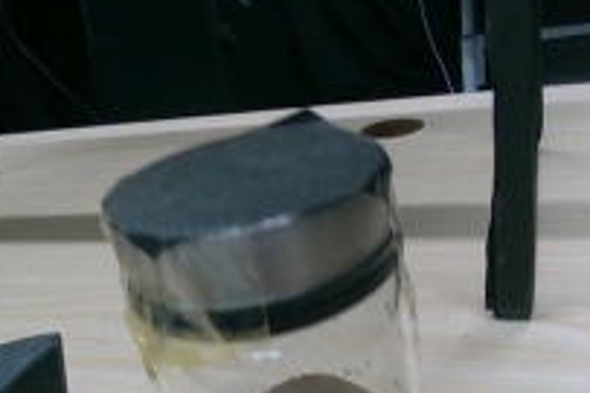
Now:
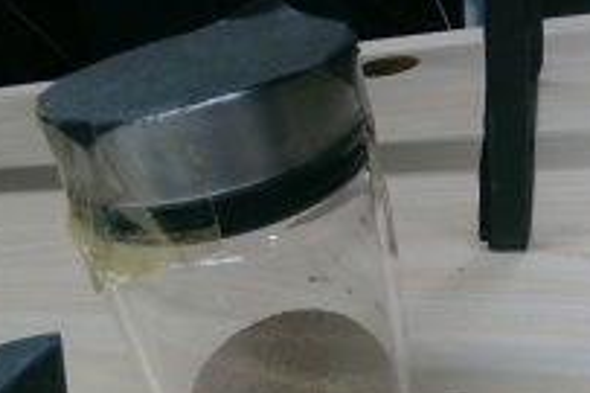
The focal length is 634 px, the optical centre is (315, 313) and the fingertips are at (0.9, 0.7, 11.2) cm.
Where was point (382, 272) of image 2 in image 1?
[405, 359]
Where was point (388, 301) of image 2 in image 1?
[408, 384]
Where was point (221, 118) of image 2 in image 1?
[276, 237]
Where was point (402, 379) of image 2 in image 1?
out of view
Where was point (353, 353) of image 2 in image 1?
out of view
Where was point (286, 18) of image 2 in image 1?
[324, 132]
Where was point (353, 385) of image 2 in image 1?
out of view
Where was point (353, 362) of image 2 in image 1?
out of view
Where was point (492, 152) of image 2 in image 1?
[499, 227]
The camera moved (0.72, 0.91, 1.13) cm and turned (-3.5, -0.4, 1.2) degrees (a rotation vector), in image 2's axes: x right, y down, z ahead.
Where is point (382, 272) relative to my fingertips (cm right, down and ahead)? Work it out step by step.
Match in image 1: (405, 359)
Lens distortion: small
With the camera's turn undone = (405, 359) rotated by (3.5, 0.4, -1.2) degrees = (410, 318)
Parallax in y = 318 - 272 = 46 px
Pixels from centre = 318 - 313 = 5 px
Depth = (focal length · move down - pixels from centre · move ahead) / parallax = (634 · 0.91 - 5 · 1.13) / 46 = (576.94 - 5.65) / 46 = 571.29 / 46 = 12.4 cm
Right of the camera = (x - centre x) · depth / focal length = (382 - 315) · 12.4 / 634 = 1.3 cm
Down from the camera = (y - centre y) · depth / focal length = (272 - 313) · 12.4 / 634 = -0.8 cm
Offset = (right, down, depth) - fingertips = (1.3, -0.8, 12.4) - (0.9, 0.7, 11.2) = (0.4, -1.5, 1.2) cm
Between the fingers? no
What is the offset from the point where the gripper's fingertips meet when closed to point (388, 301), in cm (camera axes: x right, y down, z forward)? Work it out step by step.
Match in image 1: (408, 384)
Lens distortion: small
With the camera's turn undone = (408, 384) rotated by (3.5, 0.4, -1.2) degrees = (413, 343)
Parallax in y = 343 - 301 = 42 px
Pixels from centre = 343 - 313 = 30 px
Depth = (focal length · move down - pixels from centre · move ahead) / parallax = (634 · 0.91 - 30 · 1.13) / 42 = (576.94 - 33.9) / 42 = 543.04 / 42 = 12.9 cm
Right of the camera = (x - centre x) · depth / focal length = (388 - 315) · 12.9 / 634 = 1.5 cm
Down from the camera = (y - centre y) · depth / focal length = (301 - 313) · 12.9 / 634 = -0.2 cm
Offset = (right, down, depth) - fingertips = (1.5, -0.2, 12.9) - (0.9, 0.7, 11.2) = (0.6, -0.9, 1.7) cm
Between the fingers? no
